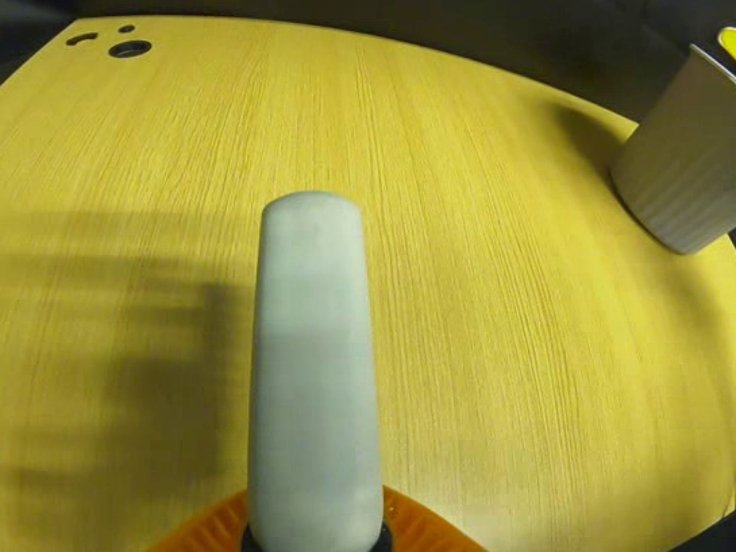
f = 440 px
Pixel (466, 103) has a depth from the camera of 0.492 meters.
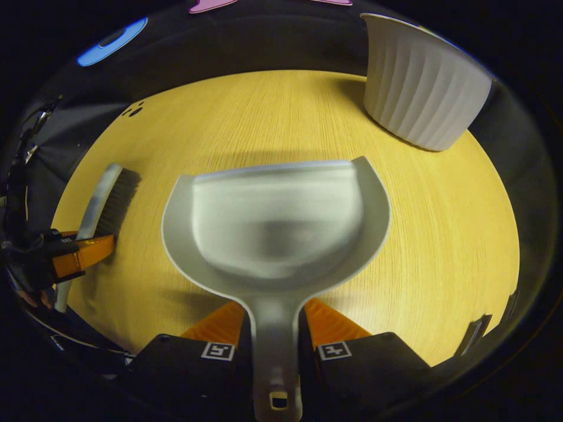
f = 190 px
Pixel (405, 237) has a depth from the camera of 0.168 meters.
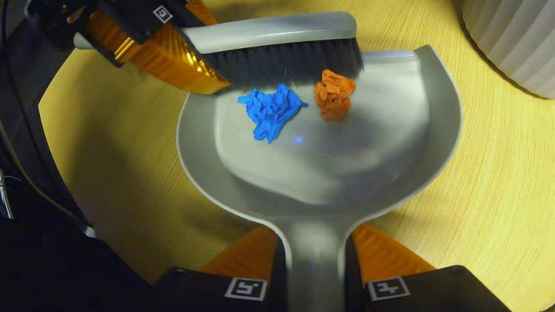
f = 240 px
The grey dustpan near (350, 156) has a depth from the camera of 0.156 meters.
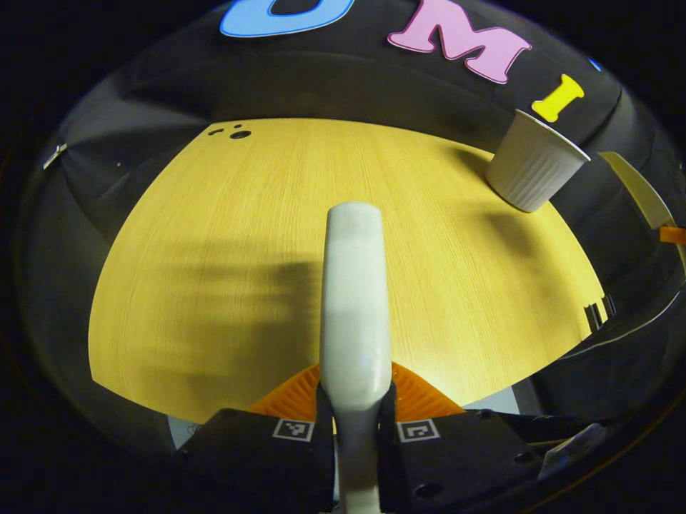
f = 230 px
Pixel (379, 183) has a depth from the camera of 0.379 meters.
